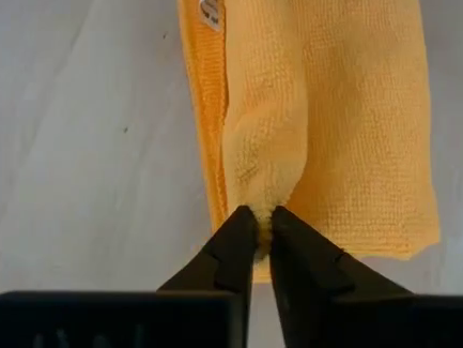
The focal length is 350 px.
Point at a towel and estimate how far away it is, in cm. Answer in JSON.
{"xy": [349, 117], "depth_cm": 12.8}
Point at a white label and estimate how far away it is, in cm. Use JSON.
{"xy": [209, 0], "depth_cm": 13.6}
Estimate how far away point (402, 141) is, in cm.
12.7
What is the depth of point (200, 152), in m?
0.152
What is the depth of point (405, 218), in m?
0.122
